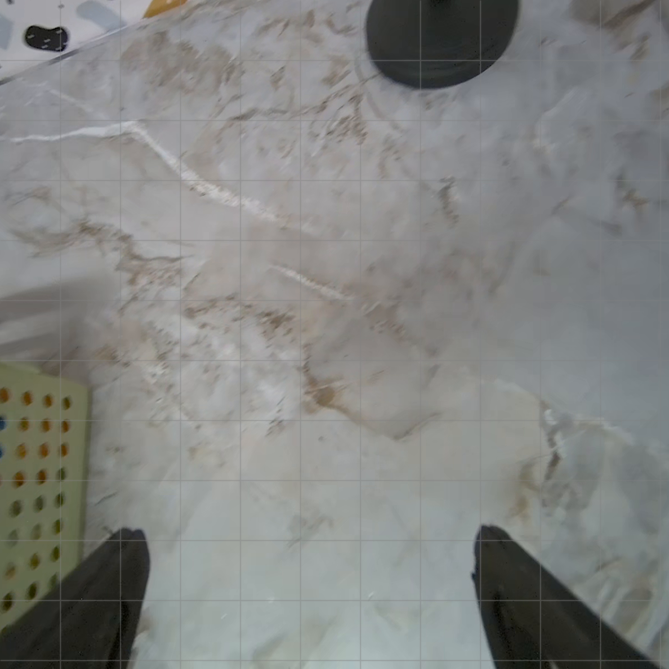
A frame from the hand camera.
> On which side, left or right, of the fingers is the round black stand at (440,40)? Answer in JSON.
{"result": "right"}
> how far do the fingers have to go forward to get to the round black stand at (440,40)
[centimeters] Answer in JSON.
{"result_cm": 27.3}
